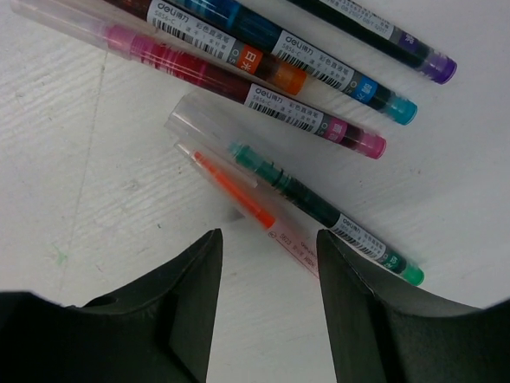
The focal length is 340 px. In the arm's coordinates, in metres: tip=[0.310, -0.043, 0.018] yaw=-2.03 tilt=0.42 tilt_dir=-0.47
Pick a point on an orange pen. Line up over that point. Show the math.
Orange pen: at (248, 206)
Where the gripper would land: (268, 218)
Error right in the picture ~ -0.008 m
Error up in the picture ~ 0.006 m
Picture right, in the arm's axes = (cos(yaw), sin(yaw)) = (cos(-2.03), sin(-2.03)) = (-0.443, -0.896)
Picture up, in the arm's axes = (-sin(yaw), cos(yaw)) = (0.896, -0.443)
Move = error right * picture right + error up * picture up = -0.008 * (-0.443, -0.896) + 0.006 * (0.896, -0.443) = (0.009, 0.005) m
Goal = tip + move = (0.310, -0.043) + (0.009, 0.005) = (0.319, -0.038) m
Length of the move = sqrt(0.009**2 + 0.005**2) = 0.010 m
Lined up already (within 0.02 m)? 0.010 < 0.02, so yes
